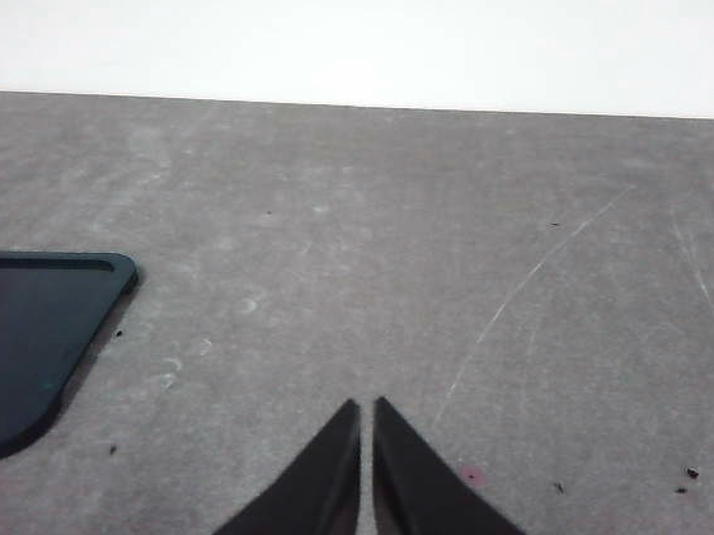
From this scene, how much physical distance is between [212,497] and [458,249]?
0.780ft

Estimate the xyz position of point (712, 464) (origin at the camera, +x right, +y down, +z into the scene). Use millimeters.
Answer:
(156, 87, 249)

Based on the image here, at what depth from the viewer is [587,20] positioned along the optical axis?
0.597m

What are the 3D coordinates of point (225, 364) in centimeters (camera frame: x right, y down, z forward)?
(-6.9, 5.1, 30.0)

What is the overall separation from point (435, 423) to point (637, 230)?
10.13 inches

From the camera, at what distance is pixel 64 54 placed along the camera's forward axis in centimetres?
65.9

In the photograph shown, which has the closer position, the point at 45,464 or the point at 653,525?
the point at 653,525

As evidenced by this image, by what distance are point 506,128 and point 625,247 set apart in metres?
0.251

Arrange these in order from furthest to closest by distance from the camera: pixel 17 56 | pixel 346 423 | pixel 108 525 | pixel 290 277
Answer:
pixel 17 56, pixel 290 277, pixel 108 525, pixel 346 423

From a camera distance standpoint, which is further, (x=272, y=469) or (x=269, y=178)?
(x=269, y=178)

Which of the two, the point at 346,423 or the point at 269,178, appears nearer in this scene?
the point at 346,423

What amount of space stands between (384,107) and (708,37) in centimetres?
34.4

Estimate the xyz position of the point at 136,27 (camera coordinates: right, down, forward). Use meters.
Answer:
(-0.241, -0.263, 0.640)

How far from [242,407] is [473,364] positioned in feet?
0.397

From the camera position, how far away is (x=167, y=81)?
669 mm

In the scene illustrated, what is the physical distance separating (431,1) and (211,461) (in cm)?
52.3

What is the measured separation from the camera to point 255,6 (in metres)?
0.619

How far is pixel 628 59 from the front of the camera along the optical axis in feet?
2.014

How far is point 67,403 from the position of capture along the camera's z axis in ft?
0.902

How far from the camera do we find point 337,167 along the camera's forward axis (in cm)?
52.4

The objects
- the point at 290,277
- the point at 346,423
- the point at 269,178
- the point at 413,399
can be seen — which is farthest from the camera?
the point at 269,178

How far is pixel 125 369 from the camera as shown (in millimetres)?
296

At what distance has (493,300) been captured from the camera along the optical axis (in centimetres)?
35.1
